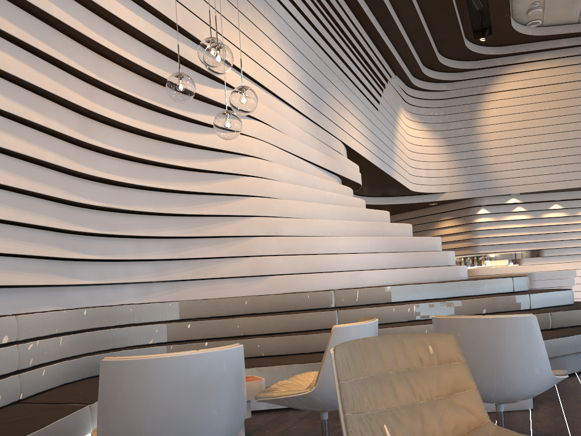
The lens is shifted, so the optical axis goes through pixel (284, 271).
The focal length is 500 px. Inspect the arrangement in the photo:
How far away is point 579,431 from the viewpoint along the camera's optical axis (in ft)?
9.77

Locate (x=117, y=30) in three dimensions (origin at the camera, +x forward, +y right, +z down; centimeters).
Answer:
(321, -107, -155)

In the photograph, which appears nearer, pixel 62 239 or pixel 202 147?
pixel 62 239

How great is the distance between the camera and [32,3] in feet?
8.53

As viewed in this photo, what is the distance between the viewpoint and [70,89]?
3.01 m

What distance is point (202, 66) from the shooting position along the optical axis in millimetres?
3895

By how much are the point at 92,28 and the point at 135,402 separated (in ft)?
7.72

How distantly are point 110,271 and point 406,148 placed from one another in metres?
8.50

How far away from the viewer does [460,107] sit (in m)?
11.5

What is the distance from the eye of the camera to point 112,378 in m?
1.83

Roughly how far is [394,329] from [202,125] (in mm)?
2412

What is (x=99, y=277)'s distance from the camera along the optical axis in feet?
12.6

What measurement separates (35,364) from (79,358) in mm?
465

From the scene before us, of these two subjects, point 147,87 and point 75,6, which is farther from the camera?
point 147,87

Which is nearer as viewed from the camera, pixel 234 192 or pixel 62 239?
pixel 62 239

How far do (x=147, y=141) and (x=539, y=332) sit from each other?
2924mm

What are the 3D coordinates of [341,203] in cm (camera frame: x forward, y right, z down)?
(570, 64, -78)

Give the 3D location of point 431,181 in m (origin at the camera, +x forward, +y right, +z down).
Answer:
(11.49, 3.37, -2.07)

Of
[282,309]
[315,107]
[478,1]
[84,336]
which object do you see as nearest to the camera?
[84,336]

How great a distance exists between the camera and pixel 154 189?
3.98m

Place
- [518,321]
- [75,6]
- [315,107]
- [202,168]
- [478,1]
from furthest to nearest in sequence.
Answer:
1. [478,1]
2. [315,107]
3. [202,168]
4. [75,6]
5. [518,321]

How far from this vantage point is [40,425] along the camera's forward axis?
246cm

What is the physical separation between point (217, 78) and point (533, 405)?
11.5 ft
